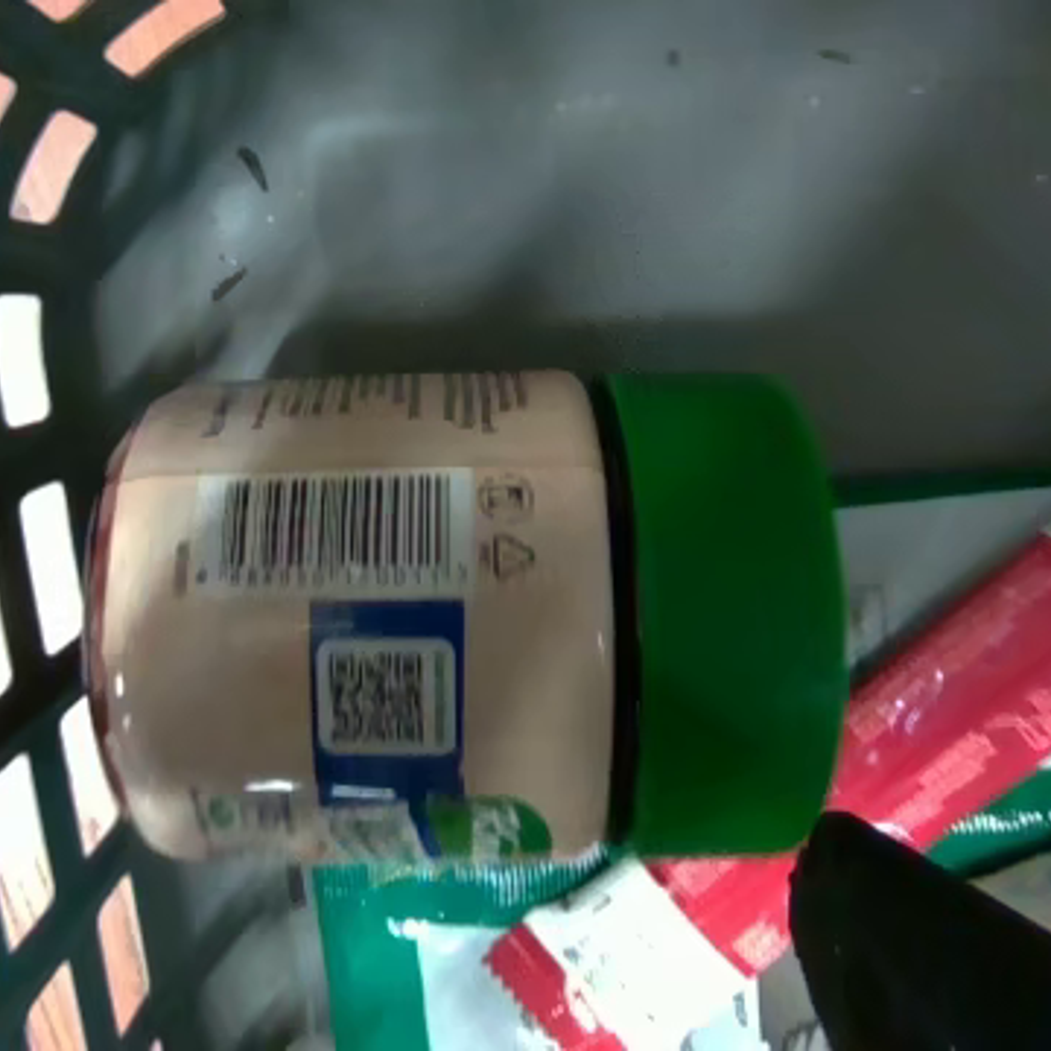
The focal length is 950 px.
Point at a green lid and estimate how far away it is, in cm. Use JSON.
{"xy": [742, 681], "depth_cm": 10.2}
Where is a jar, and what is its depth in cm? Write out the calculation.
Location: (462, 632)
Endpoints: (88, 624), (841, 608)
Size in pixels = sqrt((841 - 88)^2 + (624 - 608)^2) = 753 px
True size ≈ 8.3 cm
Distance = focal length * true size / size in pixels = 950 * 8.3 / 753 = 10.5 cm
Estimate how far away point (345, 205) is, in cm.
15.6
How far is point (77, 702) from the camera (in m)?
0.152
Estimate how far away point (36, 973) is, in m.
0.137
